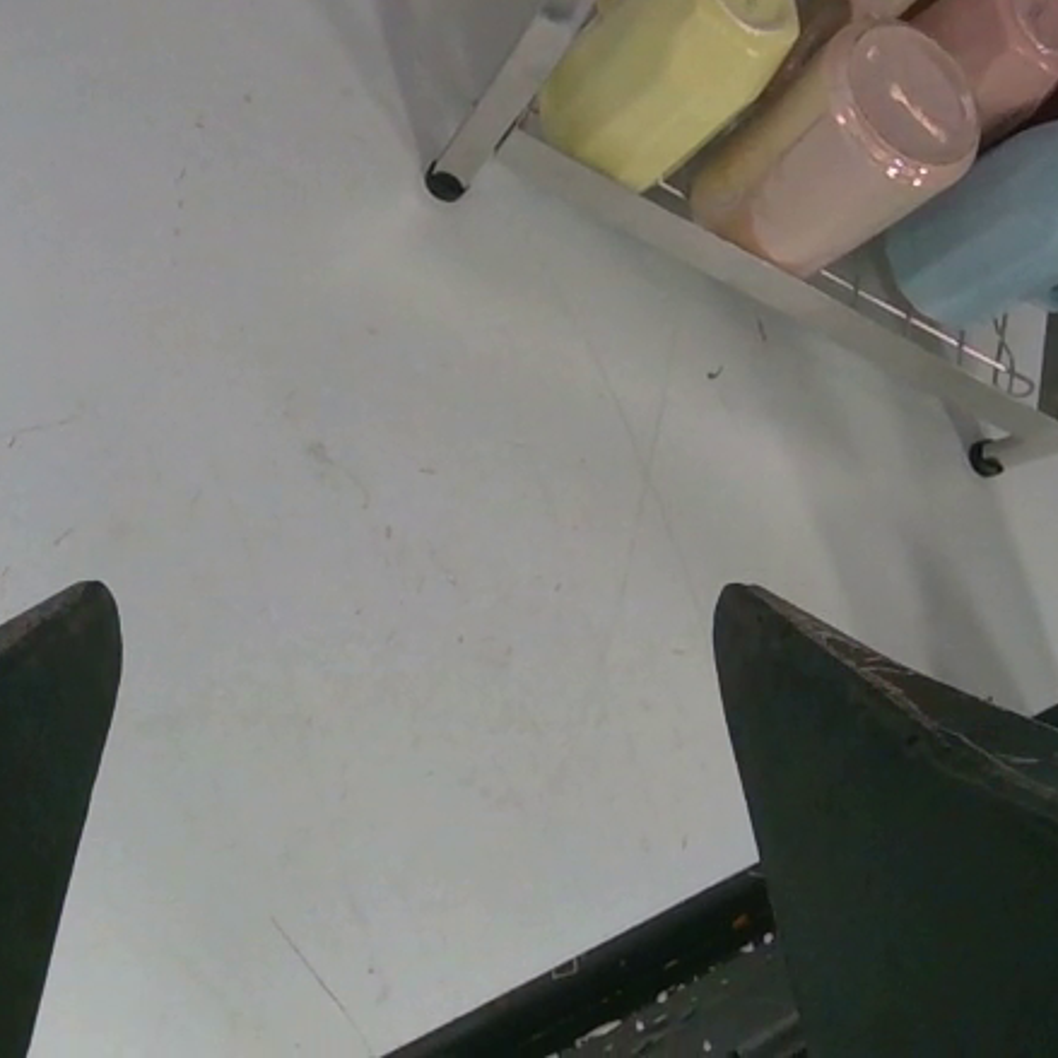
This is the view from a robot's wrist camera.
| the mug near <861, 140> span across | 7.9 cm |
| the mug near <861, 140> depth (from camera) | 44.8 cm |
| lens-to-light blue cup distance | 52.2 cm |
